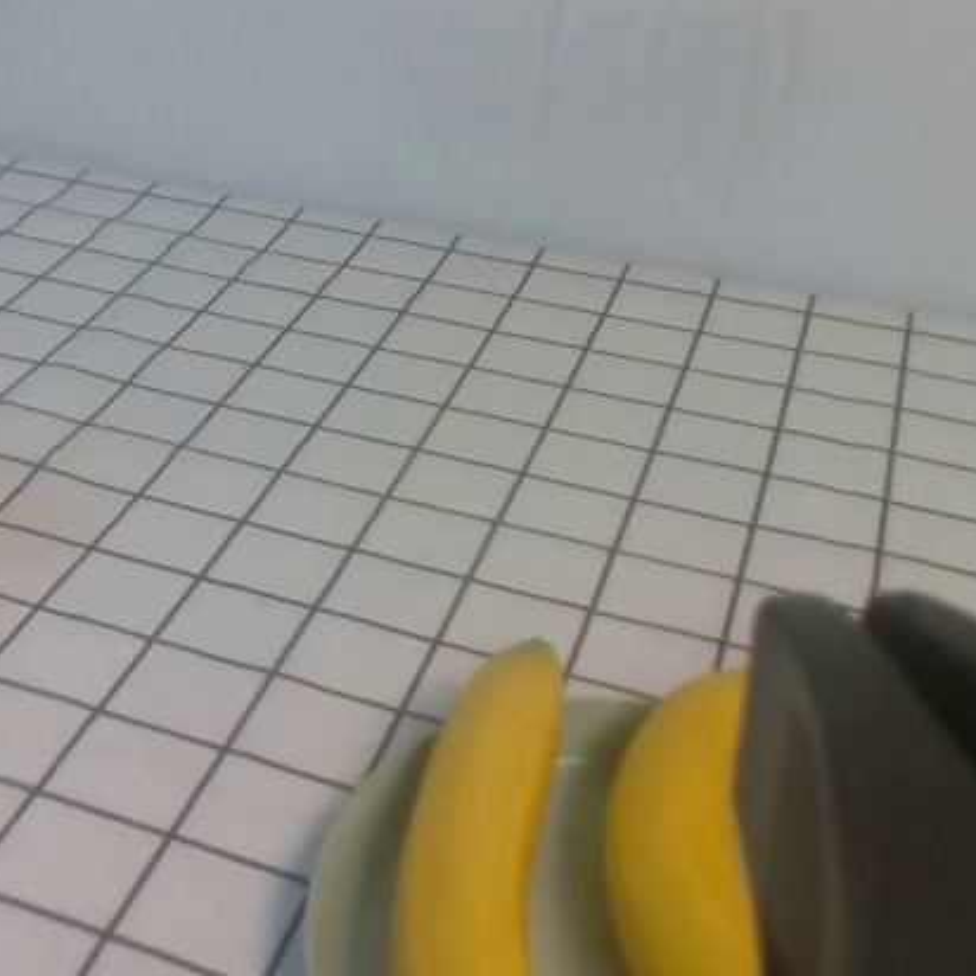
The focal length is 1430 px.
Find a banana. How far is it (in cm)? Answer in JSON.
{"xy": [482, 797], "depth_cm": 41.6}
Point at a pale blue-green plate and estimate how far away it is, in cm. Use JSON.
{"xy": [351, 899], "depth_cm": 42.8}
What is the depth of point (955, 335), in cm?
75.9
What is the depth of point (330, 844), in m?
0.433
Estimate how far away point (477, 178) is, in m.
0.826
